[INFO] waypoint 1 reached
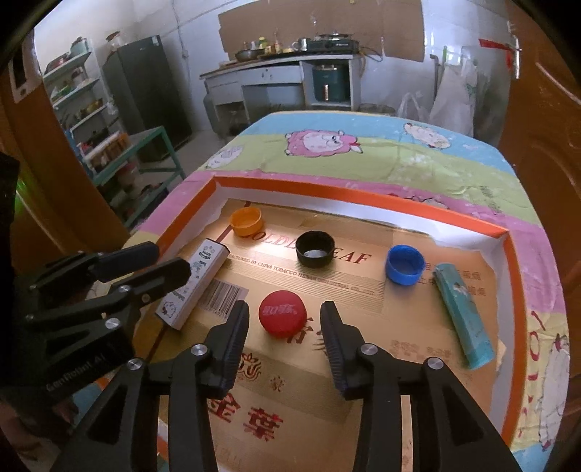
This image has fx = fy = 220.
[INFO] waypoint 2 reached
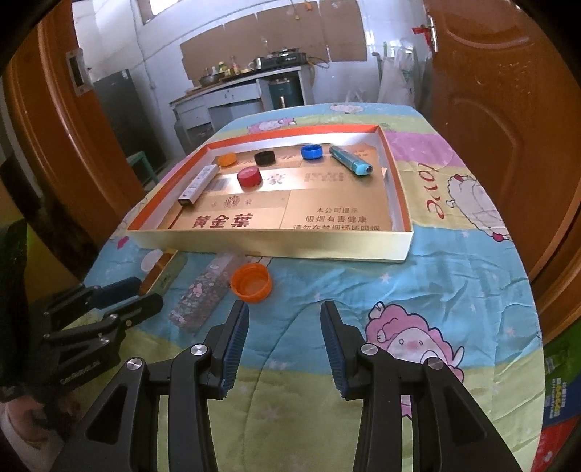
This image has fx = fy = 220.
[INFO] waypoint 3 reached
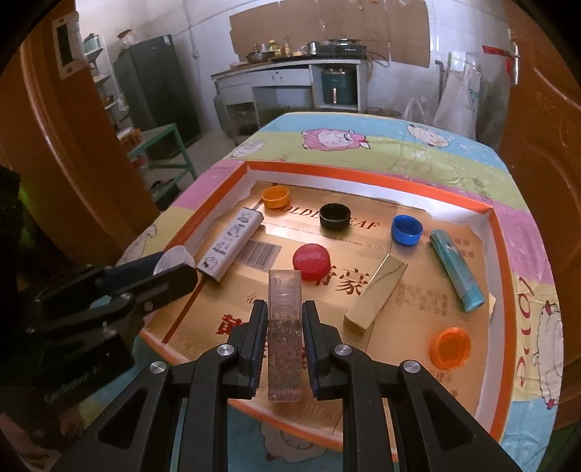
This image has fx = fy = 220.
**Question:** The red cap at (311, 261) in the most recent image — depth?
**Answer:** About 16.9 centimeters.

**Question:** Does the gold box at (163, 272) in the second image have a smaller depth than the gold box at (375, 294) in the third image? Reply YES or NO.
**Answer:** NO.

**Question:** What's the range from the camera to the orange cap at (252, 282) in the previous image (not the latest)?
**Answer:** About 17.2 centimeters.

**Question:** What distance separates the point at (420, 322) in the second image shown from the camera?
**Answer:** About 12.4 centimeters.

